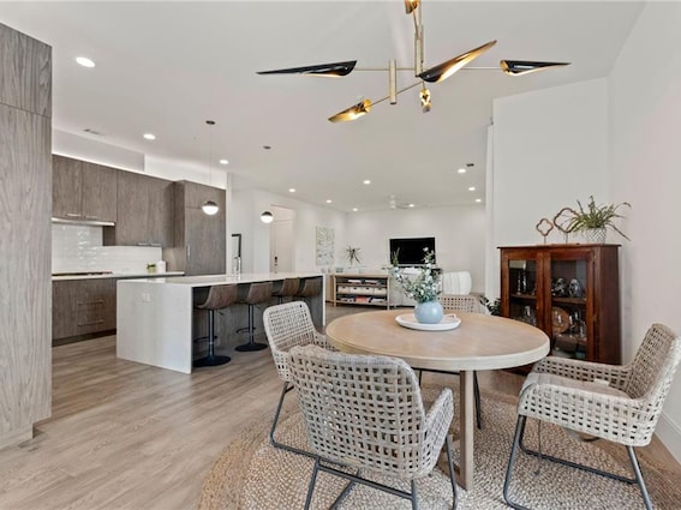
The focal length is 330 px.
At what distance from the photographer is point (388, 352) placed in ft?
4.55

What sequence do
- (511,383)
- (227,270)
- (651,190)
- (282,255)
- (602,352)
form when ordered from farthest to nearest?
(282,255) → (227,270) → (511,383) → (602,352) → (651,190)

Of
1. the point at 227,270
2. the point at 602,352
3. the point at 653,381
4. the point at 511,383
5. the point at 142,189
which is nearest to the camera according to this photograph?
the point at 653,381

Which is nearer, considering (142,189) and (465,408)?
(465,408)

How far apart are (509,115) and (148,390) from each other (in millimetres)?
4202

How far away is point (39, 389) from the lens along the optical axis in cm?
217

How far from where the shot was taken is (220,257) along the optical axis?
6.33 m

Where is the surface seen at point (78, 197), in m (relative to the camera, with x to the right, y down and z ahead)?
(-3.50, -0.77, 4.66)

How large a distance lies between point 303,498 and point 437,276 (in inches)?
51.5

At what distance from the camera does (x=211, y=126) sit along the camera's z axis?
4.15m

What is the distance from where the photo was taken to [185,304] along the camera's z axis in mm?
3275

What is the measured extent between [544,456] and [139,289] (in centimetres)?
379

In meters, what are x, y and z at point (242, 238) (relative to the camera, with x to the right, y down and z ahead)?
(-2.19, -0.38, 7.61)

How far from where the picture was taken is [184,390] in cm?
284

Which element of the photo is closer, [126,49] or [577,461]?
[577,461]

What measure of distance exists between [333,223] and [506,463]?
29.2 ft

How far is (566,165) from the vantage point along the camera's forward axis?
120 inches

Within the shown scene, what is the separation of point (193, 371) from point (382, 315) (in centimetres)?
213

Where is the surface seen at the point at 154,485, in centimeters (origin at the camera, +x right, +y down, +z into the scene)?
(-90, 112, 167)

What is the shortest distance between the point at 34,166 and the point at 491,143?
395 cm

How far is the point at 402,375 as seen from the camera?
3.36 ft

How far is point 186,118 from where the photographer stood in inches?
154

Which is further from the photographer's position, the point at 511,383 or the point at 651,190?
the point at 511,383
